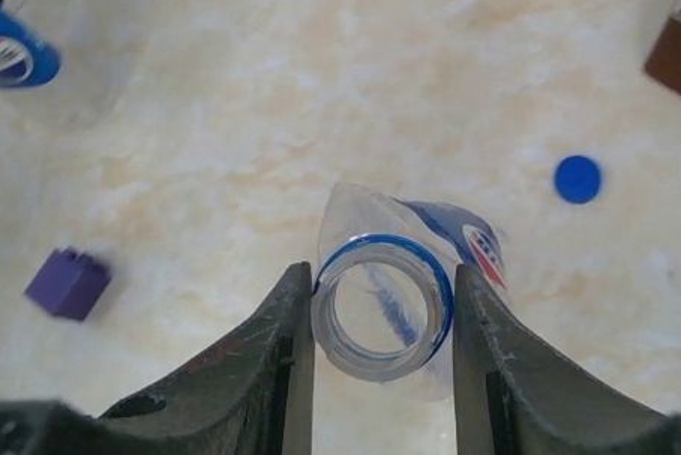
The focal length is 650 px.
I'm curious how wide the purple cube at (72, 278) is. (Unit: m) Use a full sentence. To grasp the purple cube at (72, 278), the gripper must open about 0.042 metres.
